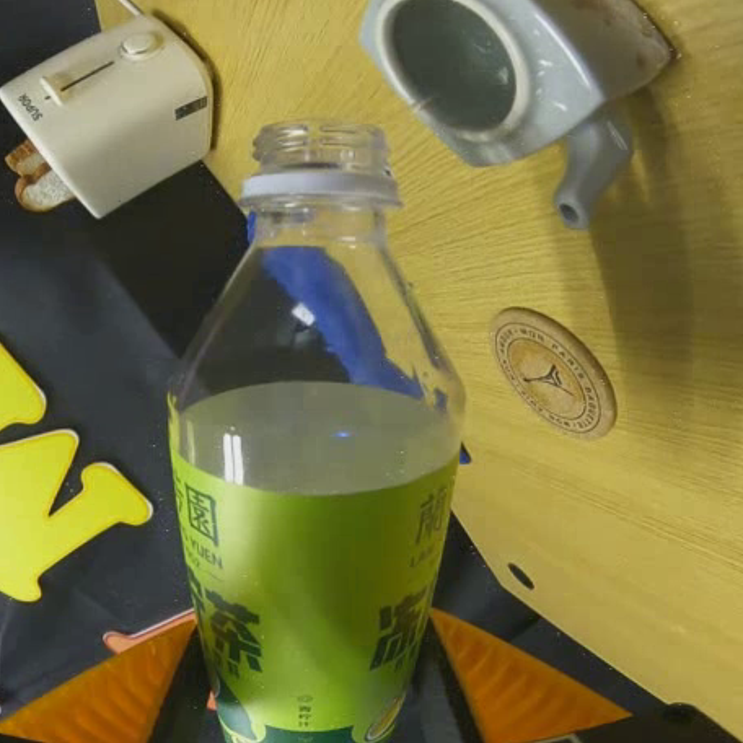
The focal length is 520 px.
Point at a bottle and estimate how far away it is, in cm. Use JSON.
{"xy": [313, 403], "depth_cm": 8.3}
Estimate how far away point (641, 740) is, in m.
0.060
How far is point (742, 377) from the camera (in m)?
0.151
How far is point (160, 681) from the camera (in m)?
0.102
